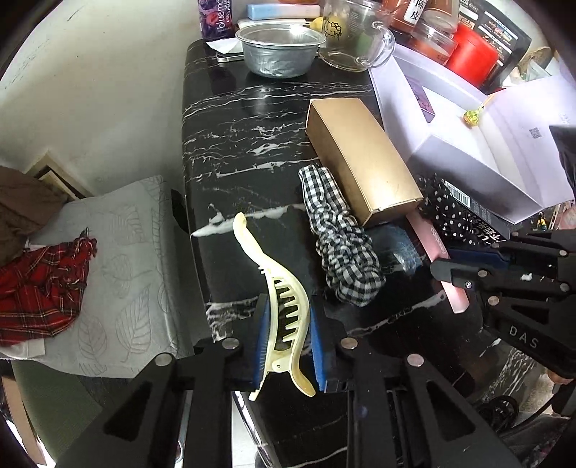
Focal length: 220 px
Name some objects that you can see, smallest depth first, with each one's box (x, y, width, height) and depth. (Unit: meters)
1. black white checkered scrunchie: [299, 165, 86, 142]; 0.114 m
2. brown cardboard box: [306, 98, 116, 129]; 0.120 m
3. black polka dot scrunchie: [416, 174, 67, 72]; 0.133 m

